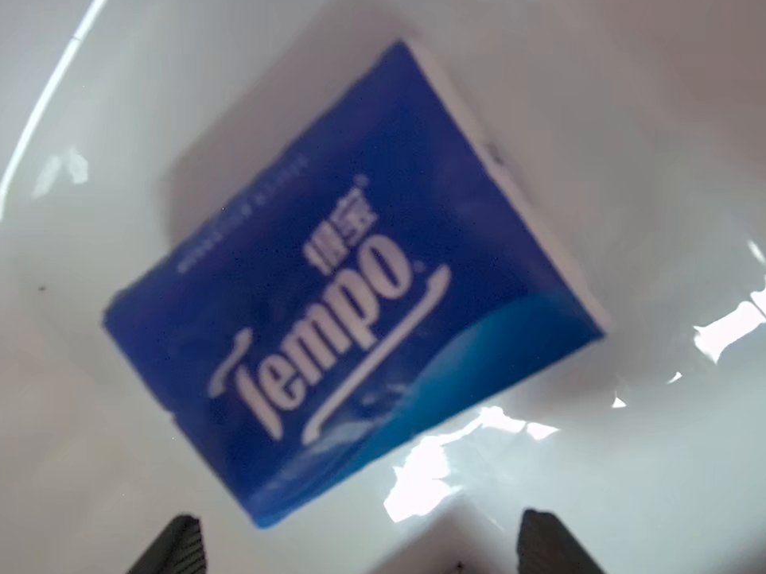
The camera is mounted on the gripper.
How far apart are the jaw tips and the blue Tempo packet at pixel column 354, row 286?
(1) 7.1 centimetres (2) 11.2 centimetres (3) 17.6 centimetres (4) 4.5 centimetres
(4) 4.5 centimetres
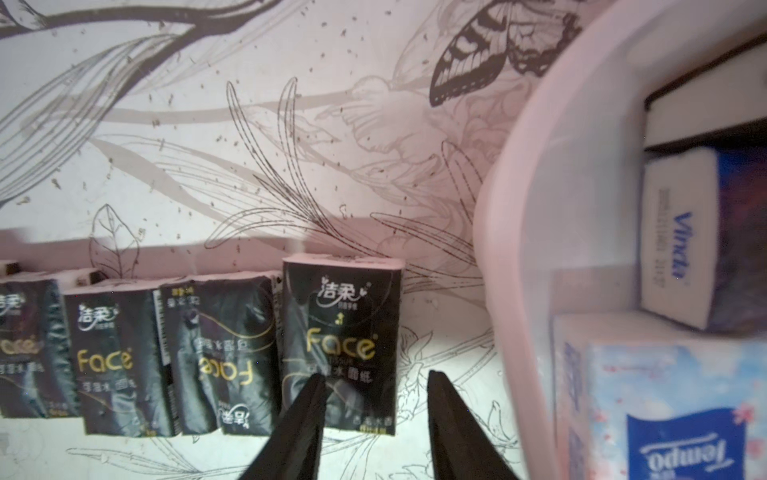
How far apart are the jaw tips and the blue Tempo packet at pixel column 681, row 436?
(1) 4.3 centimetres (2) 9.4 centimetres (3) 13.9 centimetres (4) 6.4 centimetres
(2) 9.4 centimetres
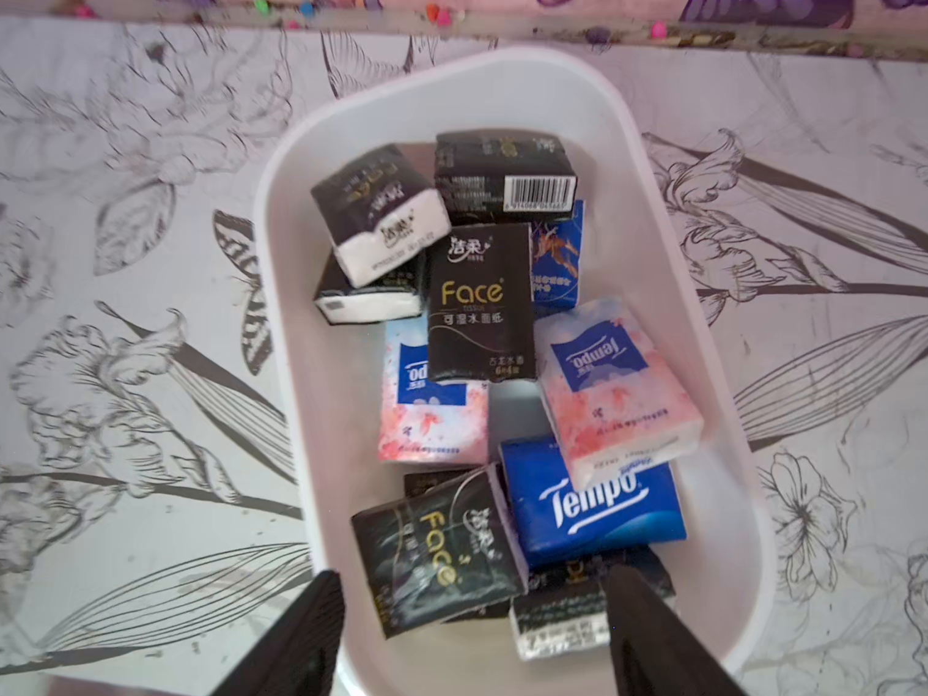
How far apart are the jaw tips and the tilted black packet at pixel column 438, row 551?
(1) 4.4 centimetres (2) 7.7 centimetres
(2) 7.7 centimetres
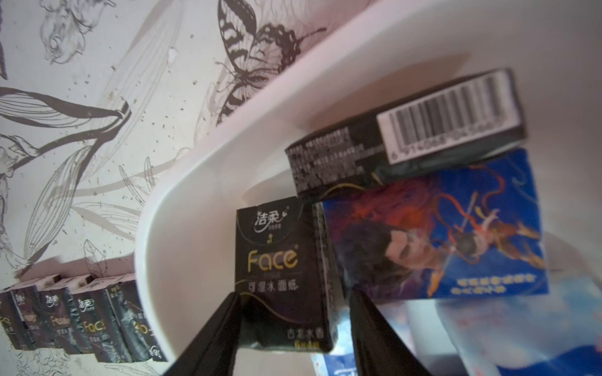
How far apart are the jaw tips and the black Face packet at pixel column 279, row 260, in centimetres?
2.1 centimetres
